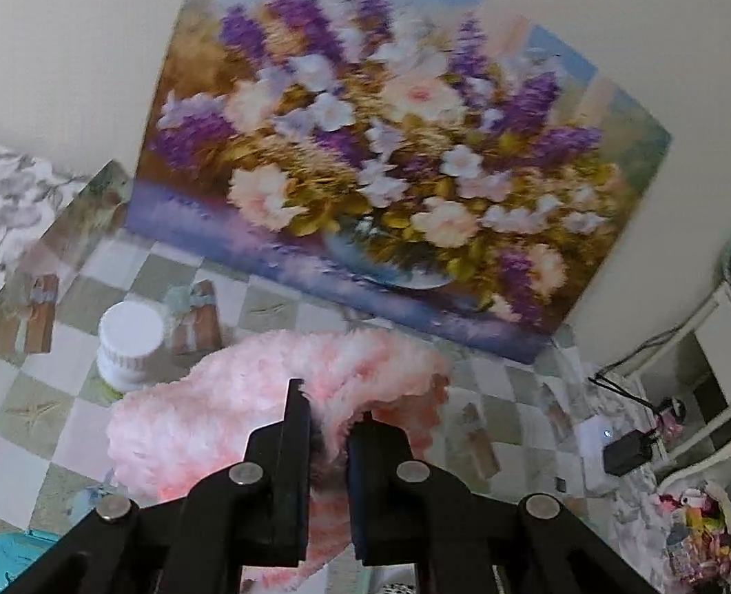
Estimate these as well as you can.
The distance from the camera to the fluffy pink cloth at (253, 402) comes out to 12.4 centimeters.
The distance from the camera to the checkered tabletop at (60, 430) comes out to 27.5 centimeters.
The distance from the camera to the surface at (211, 281) comes out to 45.6 centimeters.
The distance from the camera to the surface at (187, 289) comes out to 43.6 centimeters.
The distance from the camera to the surface at (647, 61) comes out to 38.2 centimeters.
The distance from the camera to the surface at (530, 445) comes out to 49.7 centimeters.
Along the camera's viewing axis, the surface at (583, 489) is 49.1 centimeters out.
The depth of the surface at (649, 184) is 50.3 centimeters.
